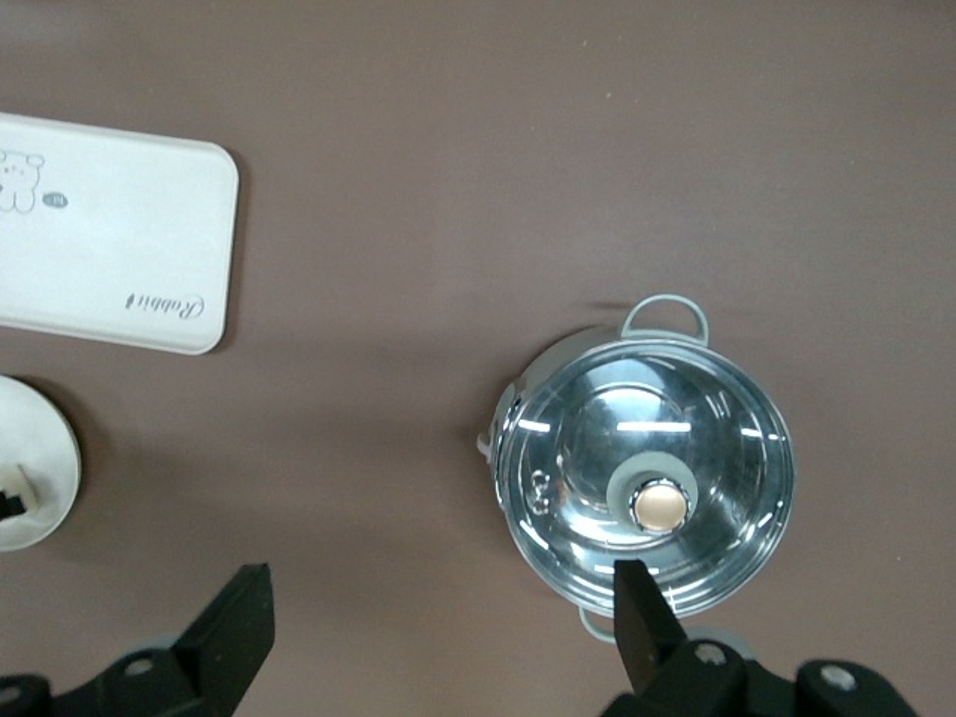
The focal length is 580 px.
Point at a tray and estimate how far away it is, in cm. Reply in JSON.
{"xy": [106, 247], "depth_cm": 61.2}
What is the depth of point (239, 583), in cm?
13.6
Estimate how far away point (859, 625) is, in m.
0.614
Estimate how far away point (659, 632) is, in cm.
11.4
